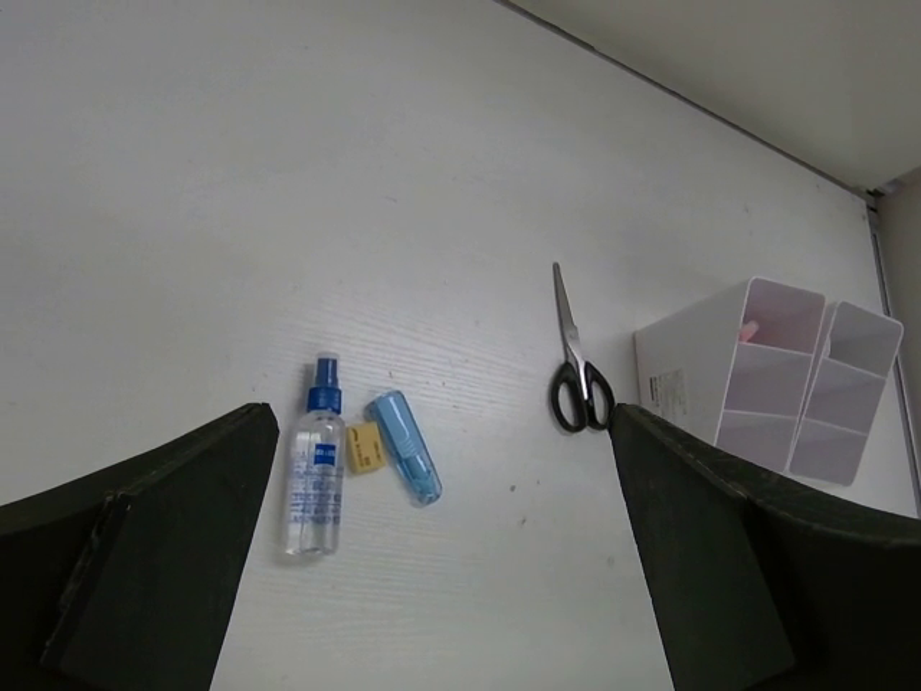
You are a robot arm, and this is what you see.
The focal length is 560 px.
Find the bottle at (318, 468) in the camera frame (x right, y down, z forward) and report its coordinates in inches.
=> (-3.6, 2.8, 13.9)
